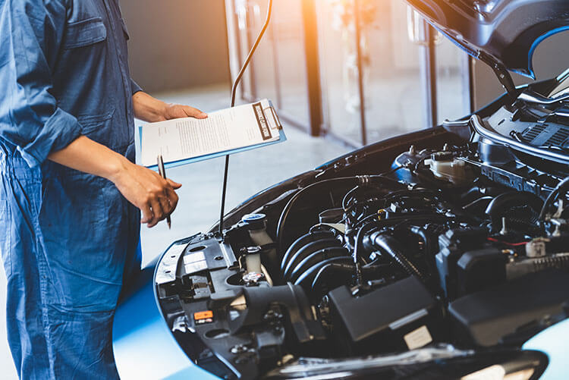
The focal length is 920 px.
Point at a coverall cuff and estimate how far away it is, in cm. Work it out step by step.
Pixel: (51, 137)
Endpoints: (26, 160), (75, 117)
Apparent size = sqrt((75 - 26)^2 + (160 - 117)^2) = 65 px
Physical size ≈ 11.4 cm
Distance from the camera = focal length * physical size / apparent size = 920 * 11.4 / 65 = 161.4 cm
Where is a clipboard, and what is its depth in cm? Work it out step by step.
Pixel: (227, 152)
Endpoints: (146, 167), (281, 129)
Apparent size = sqrt((281 - 146)^2 + (167 - 129)^2) = 140 px
Physical size ≈ 27.9 cm
Distance from the camera = focal length * physical size / apparent size = 920 * 27.9 / 140 = 183.3 cm
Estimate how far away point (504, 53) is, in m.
2.03
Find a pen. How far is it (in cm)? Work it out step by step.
Pixel: (163, 176)
Endpoints: (159, 155), (170, 227)
Apparent size = sqrt((170 - 159)^2 + (227 - 155)^2) = 73 px
Physical size ≈ 13.2 cm
Distance from the camera = focal length * physical size / apparent size = 920 * 13.2 / 73 = 166.4 cm
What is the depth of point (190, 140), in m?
1.83
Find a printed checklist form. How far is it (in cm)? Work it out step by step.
Pixel: (210, 134)
Endpoints: (140, 148), (278, 122)
Apparent size = sqrt((278 - 140)^2 + (148 - 122)^2) = 140 px
Physical size ≈ 27.9 cm
Distance from the camera = focal length * physical size / apparent size = 920 * 27.9 / 140 = 183.3 cm
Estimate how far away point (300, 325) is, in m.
1.52
